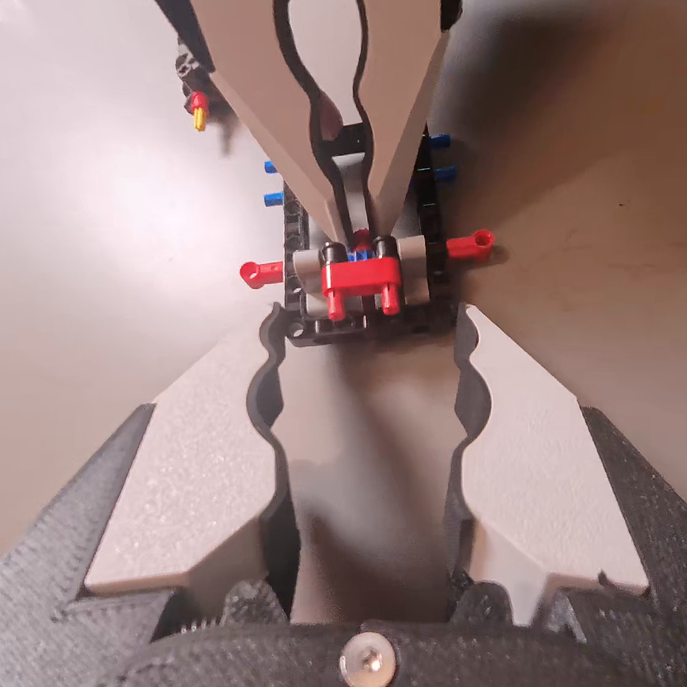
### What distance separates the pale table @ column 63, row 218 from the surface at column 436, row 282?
18.6 centimetres

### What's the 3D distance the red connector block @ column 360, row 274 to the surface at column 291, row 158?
3.8 centimetres

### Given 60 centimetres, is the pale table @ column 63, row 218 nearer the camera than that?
yes

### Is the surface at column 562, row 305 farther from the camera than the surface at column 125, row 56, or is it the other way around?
the surface at column 125, row 56

